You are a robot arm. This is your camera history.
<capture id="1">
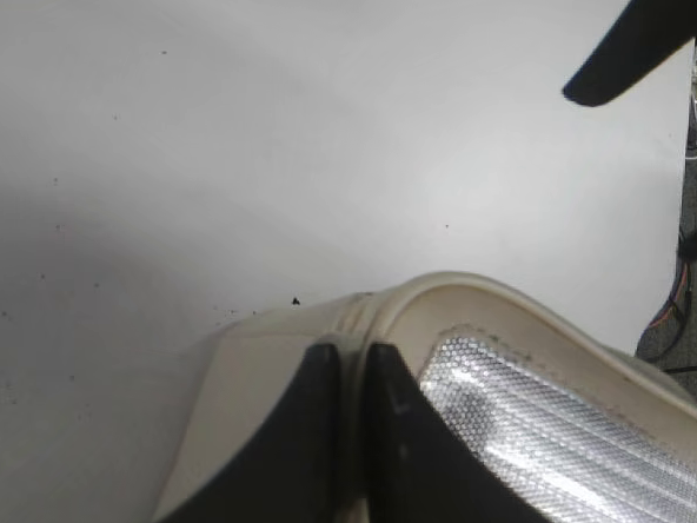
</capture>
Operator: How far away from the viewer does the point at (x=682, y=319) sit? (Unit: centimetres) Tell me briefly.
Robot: The depth of the point at (x=682, y=319) is 128.7 centimeters.
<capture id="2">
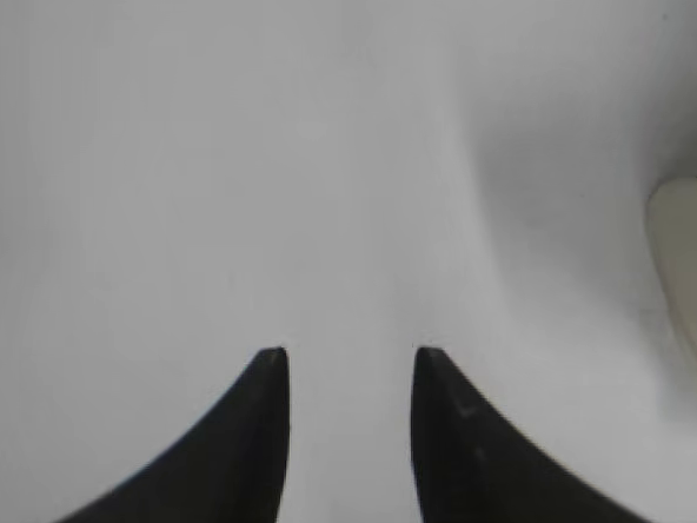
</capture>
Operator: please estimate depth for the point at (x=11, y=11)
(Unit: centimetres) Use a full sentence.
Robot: The camera sees the point at (x=11, y=11) at a depth of 38.7 centimeters.
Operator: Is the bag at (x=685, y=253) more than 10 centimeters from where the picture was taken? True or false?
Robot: True
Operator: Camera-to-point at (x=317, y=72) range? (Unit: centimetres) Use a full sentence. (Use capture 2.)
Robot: From the lens, the point at (x=317, y=72) is about 38.4 centimeters away.
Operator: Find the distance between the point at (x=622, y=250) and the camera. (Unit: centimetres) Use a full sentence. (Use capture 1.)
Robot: The distance between the lens and the point at (x=622, y=250) is 34.6 centimeters.
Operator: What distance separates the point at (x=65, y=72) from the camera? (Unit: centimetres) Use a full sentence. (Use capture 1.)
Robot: The distance from the camera to the point at (x=65, y=72) is 24.0 centimeters.
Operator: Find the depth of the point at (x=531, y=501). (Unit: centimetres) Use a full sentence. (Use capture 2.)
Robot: The distance between the lens and the point at (x=531, y=501) is 7.0 centimeters.
